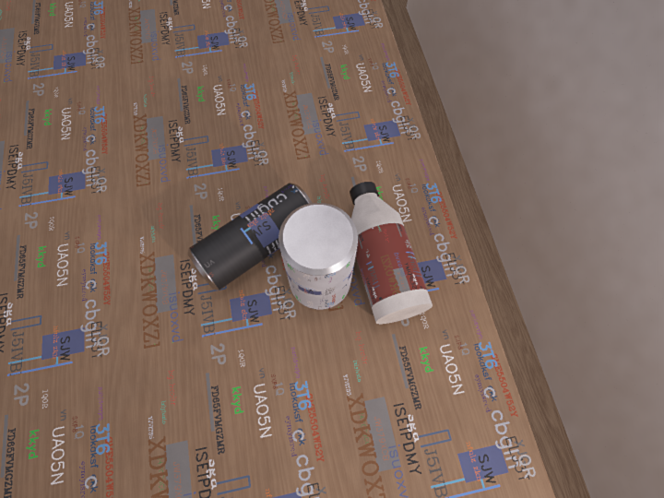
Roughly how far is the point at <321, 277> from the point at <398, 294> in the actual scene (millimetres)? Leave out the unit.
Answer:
91
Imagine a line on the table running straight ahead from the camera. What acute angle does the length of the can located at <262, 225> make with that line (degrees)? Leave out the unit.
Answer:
50
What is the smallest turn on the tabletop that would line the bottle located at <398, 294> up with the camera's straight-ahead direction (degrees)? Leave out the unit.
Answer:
17
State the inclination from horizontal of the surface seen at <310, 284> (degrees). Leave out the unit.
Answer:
90
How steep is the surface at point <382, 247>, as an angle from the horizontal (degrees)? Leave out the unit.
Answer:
13
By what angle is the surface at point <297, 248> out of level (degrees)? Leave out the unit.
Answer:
0
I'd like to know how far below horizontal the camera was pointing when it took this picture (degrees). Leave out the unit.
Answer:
68
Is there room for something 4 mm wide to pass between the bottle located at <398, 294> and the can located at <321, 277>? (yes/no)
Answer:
Yes.
